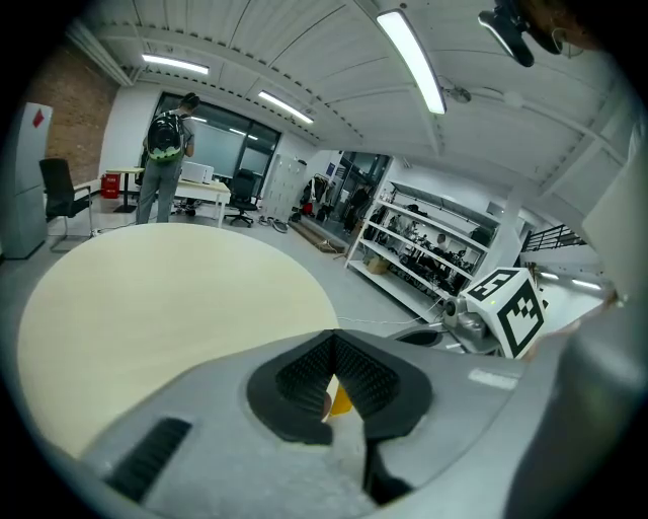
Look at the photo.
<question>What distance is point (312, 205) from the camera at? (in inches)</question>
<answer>204.1</answer>
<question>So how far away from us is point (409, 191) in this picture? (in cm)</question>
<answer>242.2</answer>
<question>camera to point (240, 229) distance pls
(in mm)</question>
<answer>2699</answer>
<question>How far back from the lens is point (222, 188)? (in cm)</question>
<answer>186.2</answer>
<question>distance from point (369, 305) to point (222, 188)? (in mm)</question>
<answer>2724</answer>
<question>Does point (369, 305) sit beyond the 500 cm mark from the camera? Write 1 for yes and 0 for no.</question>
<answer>0</answer>
